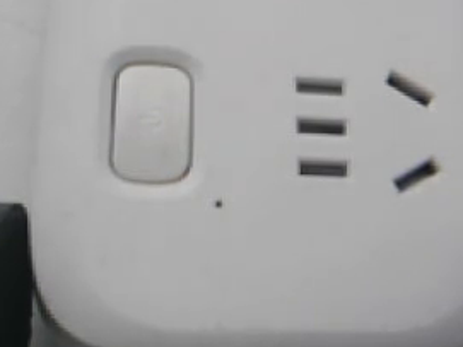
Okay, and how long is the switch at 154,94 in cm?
roughly 1.5 centimetres

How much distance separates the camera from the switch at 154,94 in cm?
roughly 10.8 centimetres

